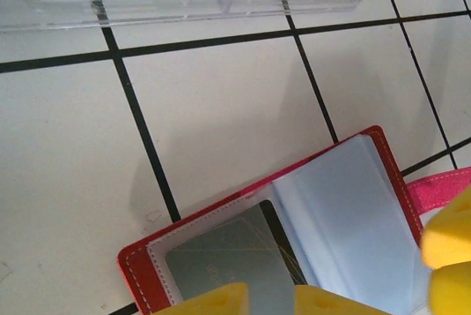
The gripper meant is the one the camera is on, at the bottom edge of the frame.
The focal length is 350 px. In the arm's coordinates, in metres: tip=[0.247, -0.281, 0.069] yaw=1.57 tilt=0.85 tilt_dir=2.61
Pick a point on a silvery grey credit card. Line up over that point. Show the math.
Silvery grey credit card: at (223, 257)
Where the gripper would land: (200, 288)
Error right in the image ≈ 0.008 m
Error up in the image ≈ 0.012 m
Image right, in the arm's axes = (cos(yaw), sin(yaw)) = (cos(1.57), sin(1.57)) = (0.001, 1.000)
Image up, in the arm's axes = (-sin(yaw), cos(yaw)) = (-1.000, 0.001)
Move = error right · image right + error up · image up = 0.008 · (0.001, 1.000) + 0.012 · (-1.000, 0.001) = (-0.012, 0.008) m
New position = tip + move = (0.247, -0.281) + (-0.012, 0.008) = (0.235, -0.273) m
Length of the move = √((-0.012)² + 0.008²) = 0.014 m
Lined up already (within 0.02 m)? 0.014 < 0.02, so yes
